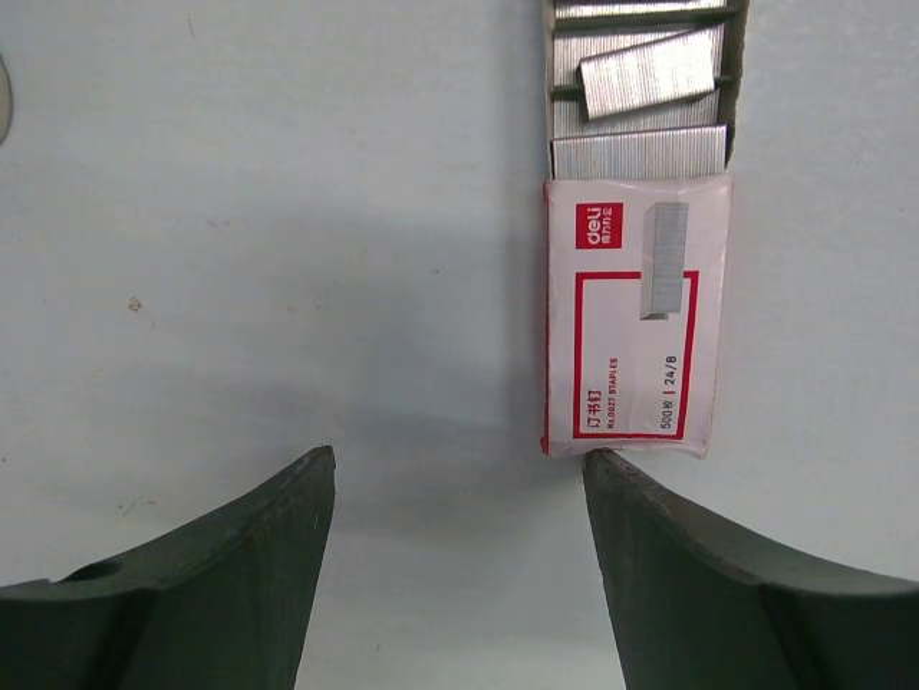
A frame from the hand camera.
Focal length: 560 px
Operator: How far must the fingertips go to be at the red-and-white box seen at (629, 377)?
Robot: Roughly 46 millimeters.
